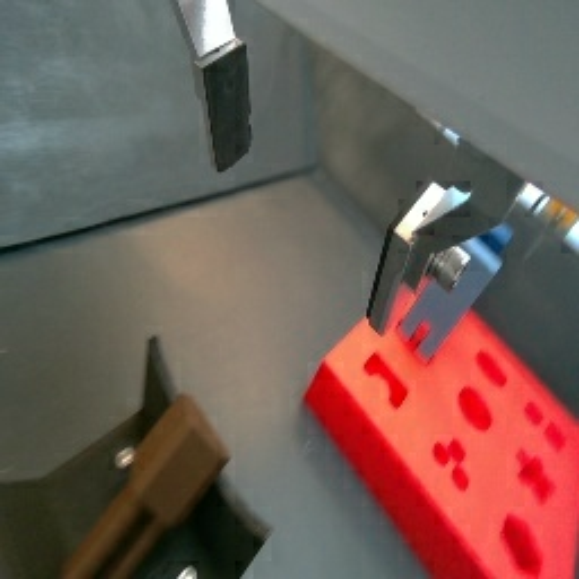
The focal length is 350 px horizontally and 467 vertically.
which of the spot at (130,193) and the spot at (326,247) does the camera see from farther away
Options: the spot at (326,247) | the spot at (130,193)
the spot at (326,247)
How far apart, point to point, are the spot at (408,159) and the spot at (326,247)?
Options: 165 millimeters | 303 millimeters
165 millimeters
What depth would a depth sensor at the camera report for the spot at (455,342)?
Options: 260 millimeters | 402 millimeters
402 millimeters
